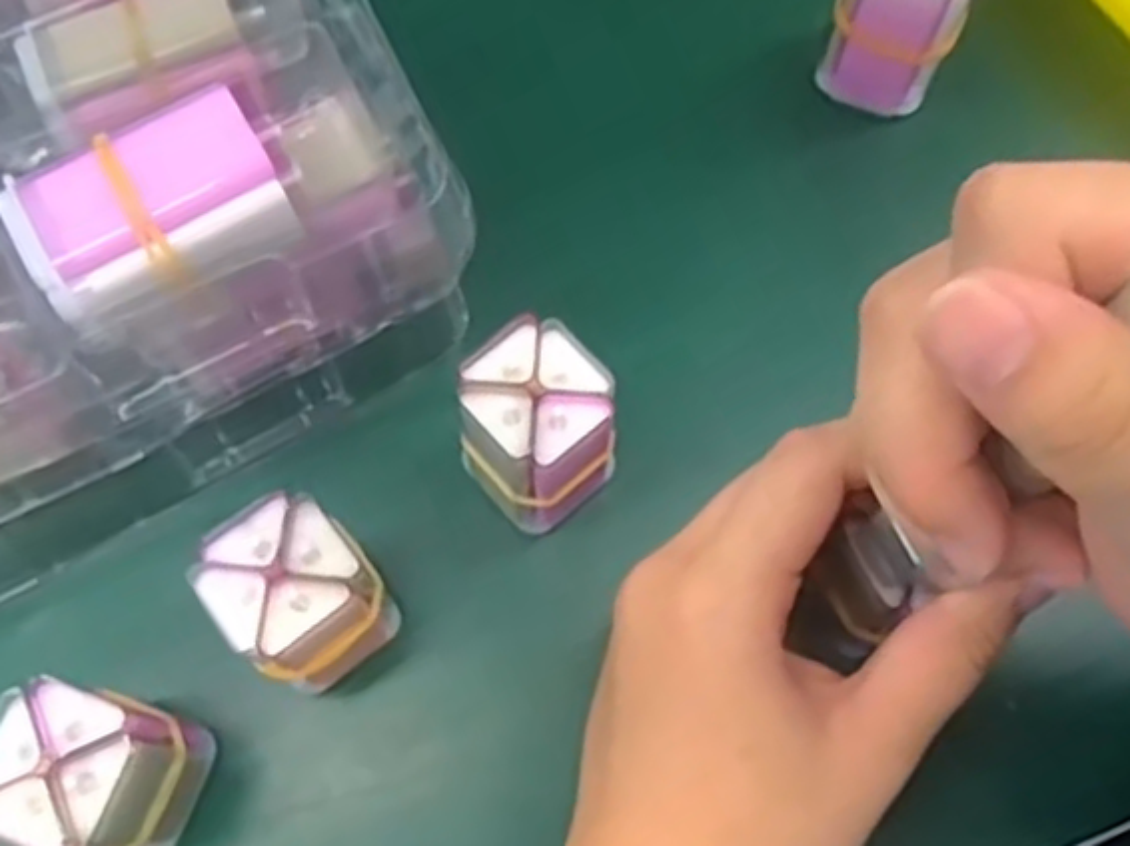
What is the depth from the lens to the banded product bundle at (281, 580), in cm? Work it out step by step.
Opposite edges: (237, 513), (349, 672)
Actual size parallel to the image plane ≈ 5.0 cm
Size in pixels = √((349 − 237)² + (672 − 513)²) = 194 px
Focal length ≈ 1160 px
Distance = focal length × actual size ÷ size in pixels = 1160 × 5.0 ÷ 194 = 29.9 cm
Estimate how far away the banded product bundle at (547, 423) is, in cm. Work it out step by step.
Opposite edges: (533, 314), (533, 535)
Actual size parallel to the image plane ≈ 5.8 cm
Size in pixels = 535 − 314 = 221 px
Distance = focal length × actual size ÷ size in pixels = 1160 × 5.8 ÷ 221 = 30.4 cm
